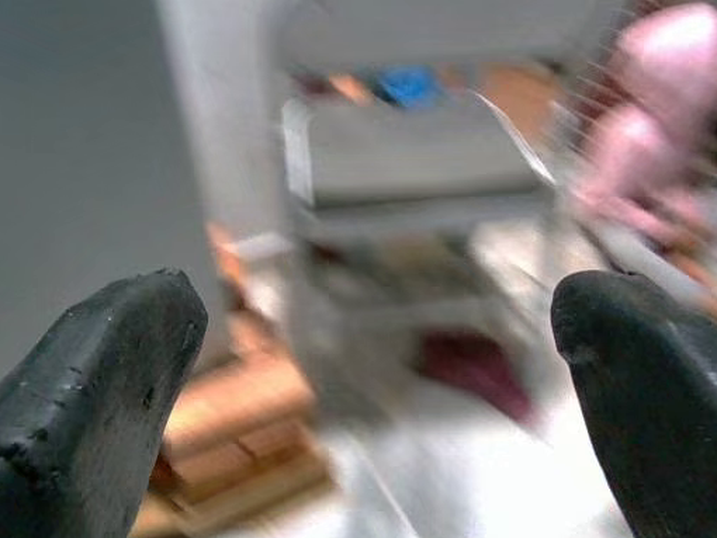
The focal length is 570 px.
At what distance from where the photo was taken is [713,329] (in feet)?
0.244

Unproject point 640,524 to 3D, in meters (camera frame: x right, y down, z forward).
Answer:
(0.039, 0.035, 0.080)

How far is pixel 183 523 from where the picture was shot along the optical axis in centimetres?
80.2

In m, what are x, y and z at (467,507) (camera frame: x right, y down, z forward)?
(0.167, 0.370, 0.888)

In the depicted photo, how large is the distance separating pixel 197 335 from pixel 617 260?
4.402ft

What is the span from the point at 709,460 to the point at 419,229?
775 mm

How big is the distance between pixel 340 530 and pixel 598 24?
78.3 centimetres

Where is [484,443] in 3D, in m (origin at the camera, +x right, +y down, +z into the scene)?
(0.211, 0.295, 0.973)

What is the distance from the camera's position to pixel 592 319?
90mm

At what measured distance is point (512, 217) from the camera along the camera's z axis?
2.794 ft

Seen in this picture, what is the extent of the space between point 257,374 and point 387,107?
53.6 cm

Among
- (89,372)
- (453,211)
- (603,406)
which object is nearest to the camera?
(89,372)

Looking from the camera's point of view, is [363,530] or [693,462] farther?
[363,530]

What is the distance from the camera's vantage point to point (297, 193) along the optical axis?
83.6 centimetres

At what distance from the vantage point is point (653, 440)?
0.248 feet

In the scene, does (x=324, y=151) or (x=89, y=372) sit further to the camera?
(x=324, y=151)

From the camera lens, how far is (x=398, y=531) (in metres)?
0.859

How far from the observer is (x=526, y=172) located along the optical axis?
2.887ft

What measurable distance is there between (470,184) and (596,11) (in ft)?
0.918

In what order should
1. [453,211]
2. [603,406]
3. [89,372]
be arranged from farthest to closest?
1. [453,211]
2. [603,406]
3. [89,372]

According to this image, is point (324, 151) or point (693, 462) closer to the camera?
point (693, 462)

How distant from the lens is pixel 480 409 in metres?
1.023

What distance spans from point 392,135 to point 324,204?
8.34 inches
